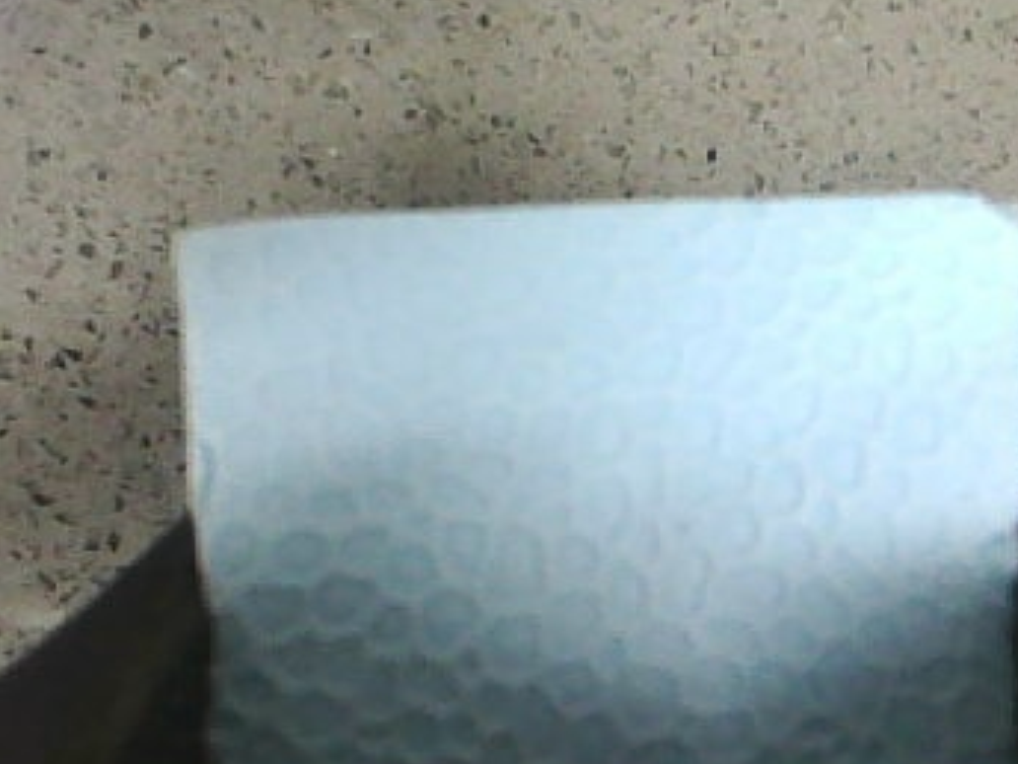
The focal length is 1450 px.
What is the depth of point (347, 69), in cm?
24.0
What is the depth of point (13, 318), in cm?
21.8
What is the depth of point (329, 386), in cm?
9.8
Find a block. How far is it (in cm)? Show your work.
Location: (608, 413)
Edge pixels: (211, 612), (1013, 612)
Size in the image = 1013 - 211 = 802 px
Real size: about 5.5 cm
Distance from the camera = focal length * real size / size in the image = 1450 * 5.5 / 802 = 9.9 cm
